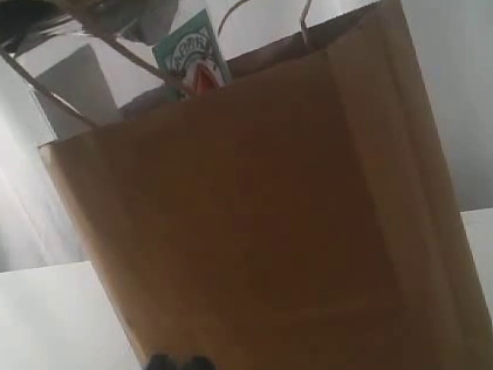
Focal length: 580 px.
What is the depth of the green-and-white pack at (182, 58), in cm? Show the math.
Physical span ≈ 3.2 cm
Endpoints: (159, 67), (217, 45)
Span in the image = √((217 - 159)² + (67 - 45)²) = 62 px
Distance from the camera = focal length × physical span / span in the image = 580 × 3.2 / 62 = 29.9 cm
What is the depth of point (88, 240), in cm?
35.2
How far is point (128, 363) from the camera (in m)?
0.655
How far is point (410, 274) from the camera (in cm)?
30.0
